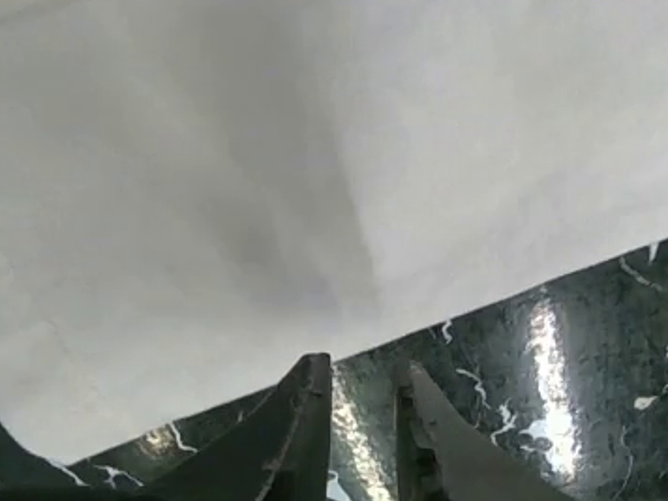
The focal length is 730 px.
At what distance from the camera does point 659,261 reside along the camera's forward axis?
17.9cm

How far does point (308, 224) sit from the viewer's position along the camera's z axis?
166 mm

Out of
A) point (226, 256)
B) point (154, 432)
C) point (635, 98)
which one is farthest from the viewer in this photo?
point (154, 432)

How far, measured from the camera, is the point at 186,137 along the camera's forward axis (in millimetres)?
152

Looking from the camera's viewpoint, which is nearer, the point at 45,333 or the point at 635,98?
the point at 635,98

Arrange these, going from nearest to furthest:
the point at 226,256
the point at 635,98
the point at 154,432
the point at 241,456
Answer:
the point at 241,456, the point at 635,98, the point at 226,256, the point at 154,432

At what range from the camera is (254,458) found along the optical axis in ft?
0.299

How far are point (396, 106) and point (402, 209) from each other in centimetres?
2.5

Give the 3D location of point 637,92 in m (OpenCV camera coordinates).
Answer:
(0.062, -0.032, 0.148)

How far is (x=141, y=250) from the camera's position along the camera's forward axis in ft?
0.547

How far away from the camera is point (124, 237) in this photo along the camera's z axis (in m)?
0.164

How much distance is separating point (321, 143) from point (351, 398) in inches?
3.06

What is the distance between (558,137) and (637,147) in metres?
0.018

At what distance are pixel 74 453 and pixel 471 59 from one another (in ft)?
0.489

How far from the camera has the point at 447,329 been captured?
0.187m

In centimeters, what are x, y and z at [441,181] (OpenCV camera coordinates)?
(2.4, -1.5, 16.1)

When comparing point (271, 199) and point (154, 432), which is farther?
point (154, 432)

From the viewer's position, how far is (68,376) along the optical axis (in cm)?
18.7

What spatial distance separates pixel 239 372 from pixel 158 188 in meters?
0.057

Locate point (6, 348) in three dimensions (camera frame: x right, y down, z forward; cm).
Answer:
(-8.0, 2.4, 18.1)

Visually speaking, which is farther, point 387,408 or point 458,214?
point 387,408

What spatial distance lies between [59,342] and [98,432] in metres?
0.033

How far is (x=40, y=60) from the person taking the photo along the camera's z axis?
0.142 m
